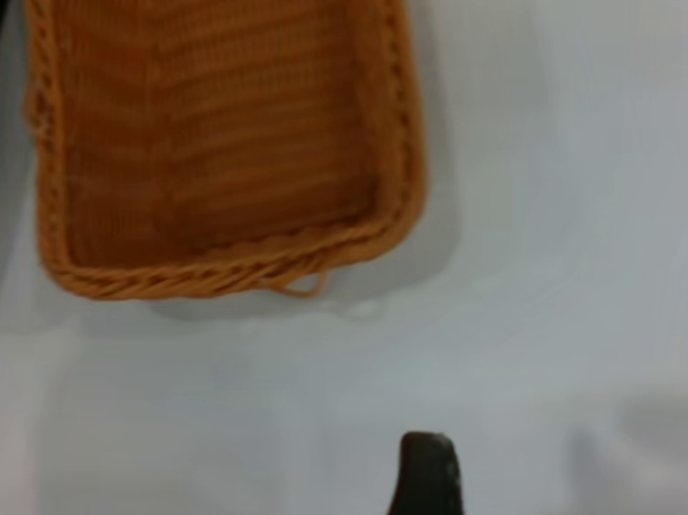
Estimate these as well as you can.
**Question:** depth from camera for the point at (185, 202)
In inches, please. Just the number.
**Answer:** 19.9

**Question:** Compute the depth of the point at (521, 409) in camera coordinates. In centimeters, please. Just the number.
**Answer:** 44.1

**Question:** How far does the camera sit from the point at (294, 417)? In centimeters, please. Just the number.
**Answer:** 47.0

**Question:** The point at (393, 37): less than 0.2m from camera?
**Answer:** No.

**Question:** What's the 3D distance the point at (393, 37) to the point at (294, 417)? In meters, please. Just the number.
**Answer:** 0.210

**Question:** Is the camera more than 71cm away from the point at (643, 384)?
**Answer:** No.

